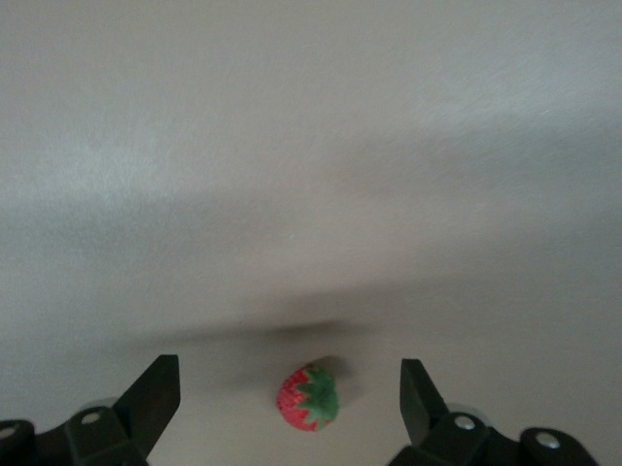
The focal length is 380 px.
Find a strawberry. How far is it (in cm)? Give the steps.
Pixel: (307, 402)
Opposite edges: (292, 375), (328, 424)
Apparent size = √((328 - 292)² + (424 - 375)²) = 61 px
Real size ≈ 3.1 cm
Distance from the camera = focal length · real size / apparent size = 380 · 3.1 / 61 = 19.3 cm
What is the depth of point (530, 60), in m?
0.18
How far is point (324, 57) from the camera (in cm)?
18.1
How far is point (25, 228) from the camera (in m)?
0.20
